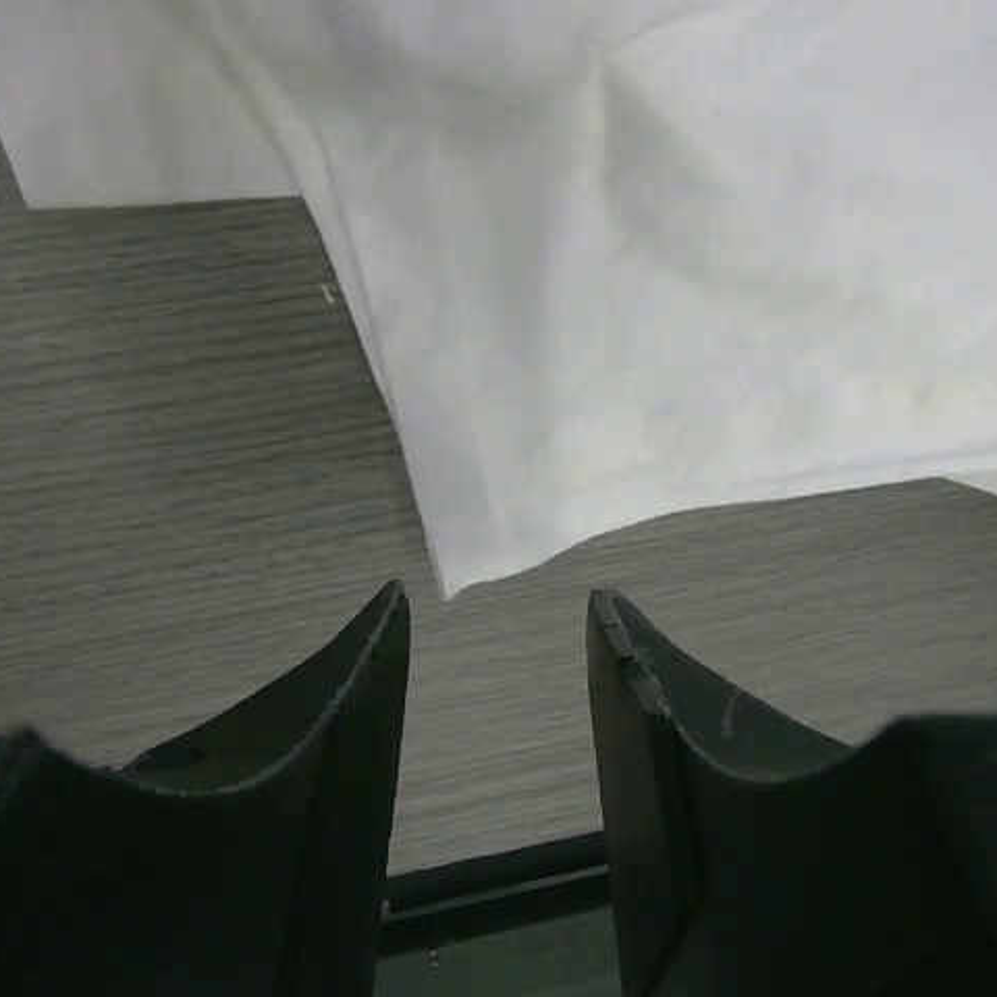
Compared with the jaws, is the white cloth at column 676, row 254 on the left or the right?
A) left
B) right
B) right
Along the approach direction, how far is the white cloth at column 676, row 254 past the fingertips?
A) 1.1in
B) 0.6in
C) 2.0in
C) 2.0in
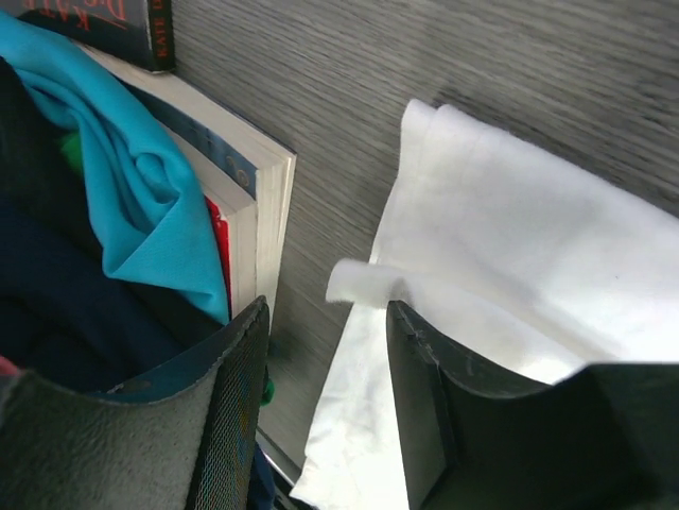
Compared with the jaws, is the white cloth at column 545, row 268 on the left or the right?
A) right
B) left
A) right
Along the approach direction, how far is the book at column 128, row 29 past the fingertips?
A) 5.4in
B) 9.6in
A) 5.4in
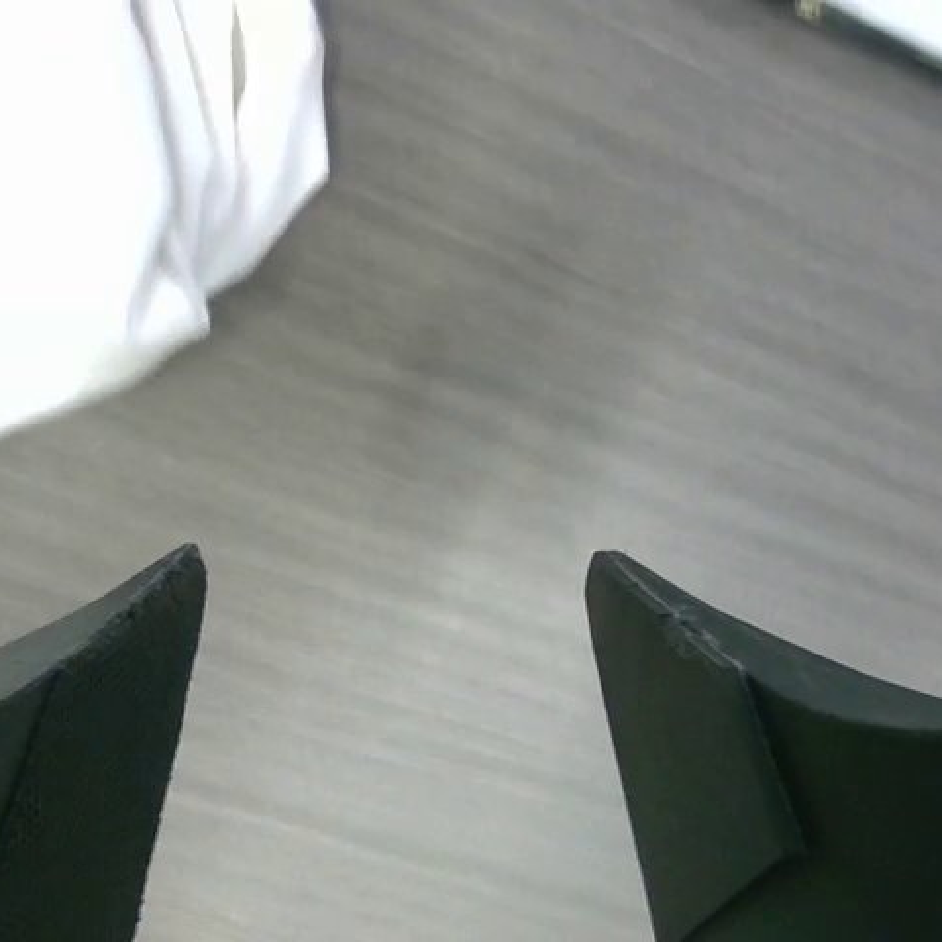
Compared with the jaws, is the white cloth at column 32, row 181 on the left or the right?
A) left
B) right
A) left
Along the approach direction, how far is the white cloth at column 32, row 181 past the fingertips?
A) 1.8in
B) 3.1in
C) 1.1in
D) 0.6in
B) 3.1in
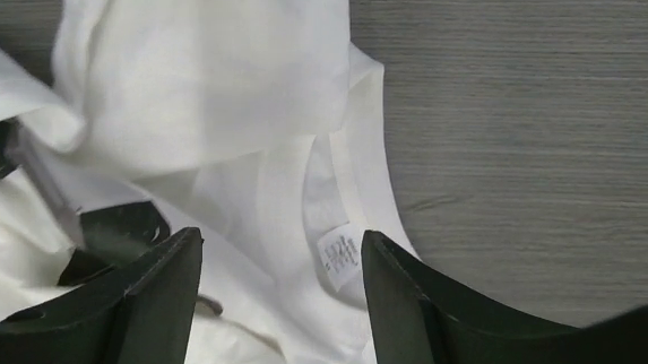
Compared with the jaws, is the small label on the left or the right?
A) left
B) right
B) right
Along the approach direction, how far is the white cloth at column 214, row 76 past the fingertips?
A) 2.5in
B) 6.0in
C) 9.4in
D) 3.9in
D) 3.9in
